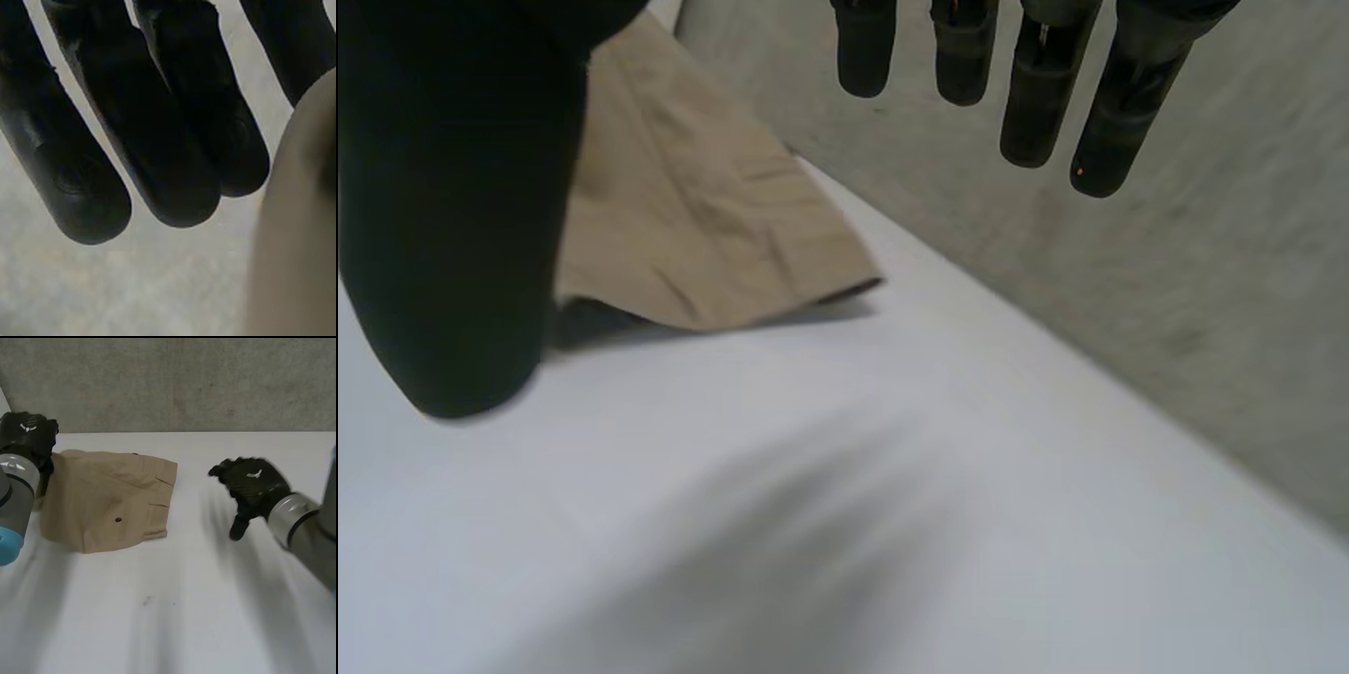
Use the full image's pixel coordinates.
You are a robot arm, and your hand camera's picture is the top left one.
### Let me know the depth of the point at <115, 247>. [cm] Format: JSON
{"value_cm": 64.2}

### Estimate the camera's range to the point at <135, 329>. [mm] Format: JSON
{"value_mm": 654}

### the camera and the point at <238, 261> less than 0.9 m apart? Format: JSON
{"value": true}

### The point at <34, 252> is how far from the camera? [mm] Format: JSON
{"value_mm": 645}

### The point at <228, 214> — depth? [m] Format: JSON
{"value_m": 0.633}

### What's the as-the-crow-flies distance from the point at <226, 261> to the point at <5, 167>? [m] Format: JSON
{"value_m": 0.248}

